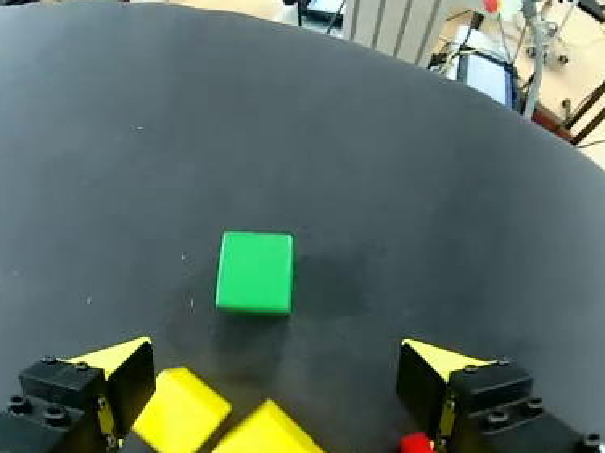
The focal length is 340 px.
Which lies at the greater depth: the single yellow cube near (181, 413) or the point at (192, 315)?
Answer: The point at (192, 315).
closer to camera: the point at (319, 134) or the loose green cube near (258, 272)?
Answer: The loose green cube near (258, 272).
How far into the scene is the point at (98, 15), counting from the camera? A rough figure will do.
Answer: 24 cm.
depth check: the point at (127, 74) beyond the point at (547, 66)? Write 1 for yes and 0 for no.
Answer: 0
